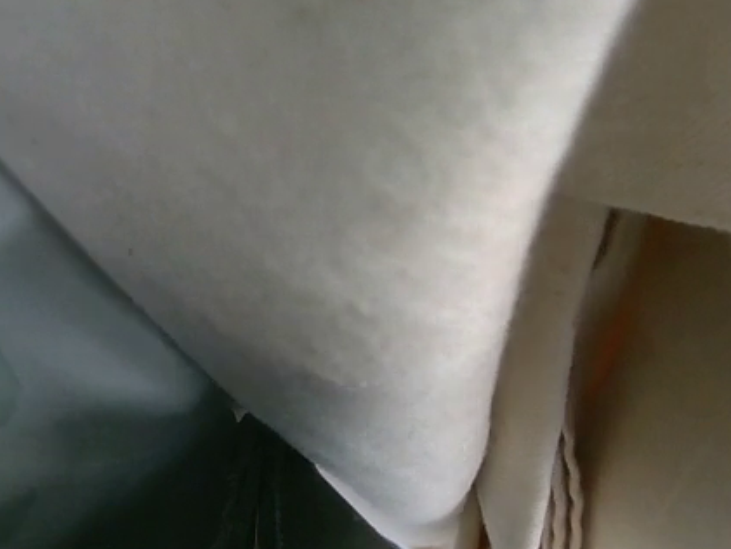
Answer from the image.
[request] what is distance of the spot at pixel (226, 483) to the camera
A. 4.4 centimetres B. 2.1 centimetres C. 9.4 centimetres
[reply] C
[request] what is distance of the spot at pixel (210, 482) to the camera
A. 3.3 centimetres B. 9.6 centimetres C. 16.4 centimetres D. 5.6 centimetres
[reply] B
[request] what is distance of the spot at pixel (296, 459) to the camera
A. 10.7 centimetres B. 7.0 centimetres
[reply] A
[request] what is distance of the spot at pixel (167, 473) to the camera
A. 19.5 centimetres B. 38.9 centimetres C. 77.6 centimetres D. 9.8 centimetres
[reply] D
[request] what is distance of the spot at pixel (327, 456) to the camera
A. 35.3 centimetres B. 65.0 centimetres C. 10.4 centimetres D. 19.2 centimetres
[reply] C
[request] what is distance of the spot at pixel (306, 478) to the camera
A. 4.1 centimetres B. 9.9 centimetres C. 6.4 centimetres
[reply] B
